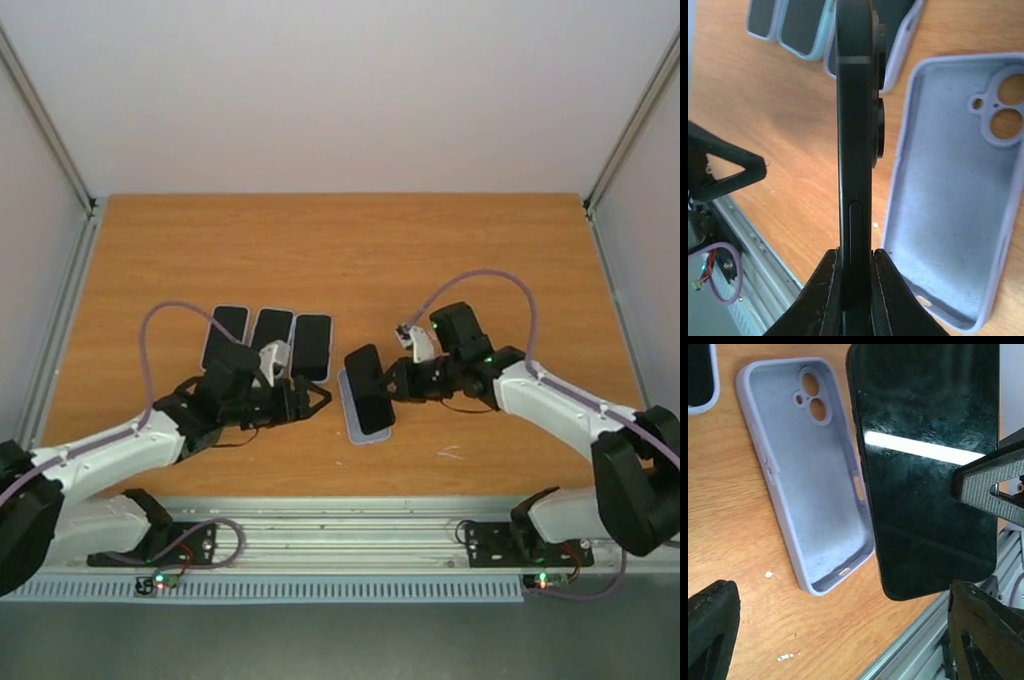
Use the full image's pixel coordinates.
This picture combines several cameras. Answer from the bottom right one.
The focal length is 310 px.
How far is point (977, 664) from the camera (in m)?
0.081
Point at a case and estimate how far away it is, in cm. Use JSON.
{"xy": [805, 468], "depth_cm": 21.0}
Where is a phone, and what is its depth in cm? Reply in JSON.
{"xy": [927, 460], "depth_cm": 15.3}
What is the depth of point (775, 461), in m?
0.179
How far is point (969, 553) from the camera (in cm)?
17.3
